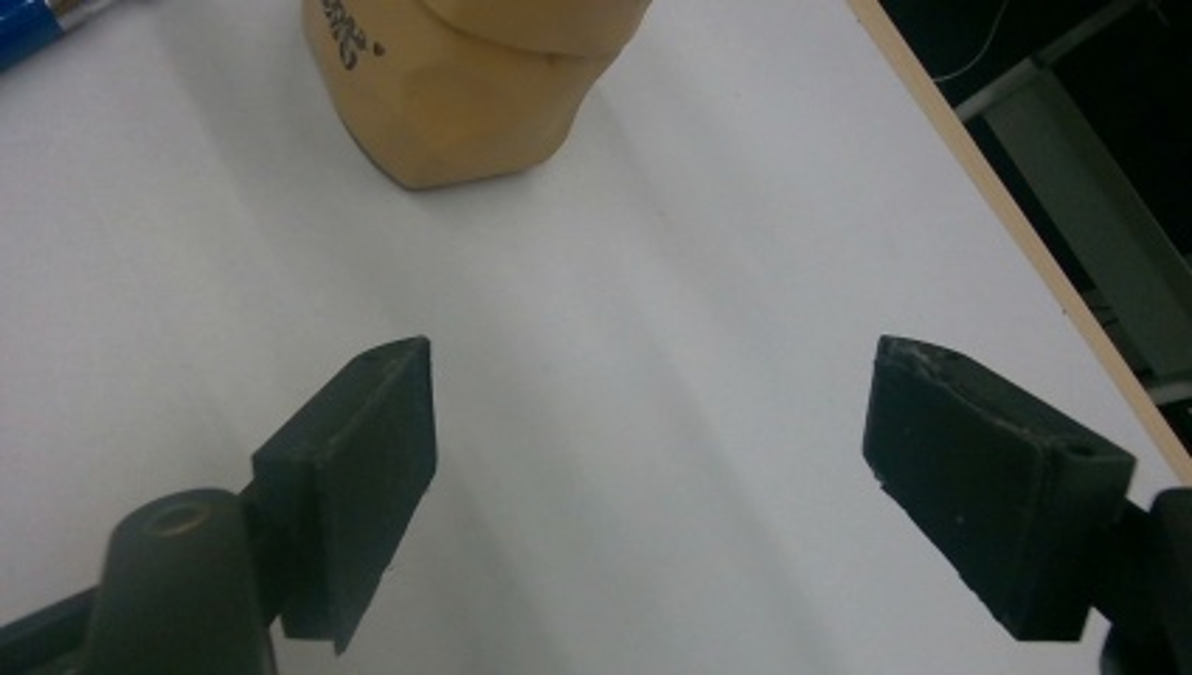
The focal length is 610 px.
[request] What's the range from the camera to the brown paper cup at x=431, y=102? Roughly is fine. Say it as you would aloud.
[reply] One hundred forty-one millimetres
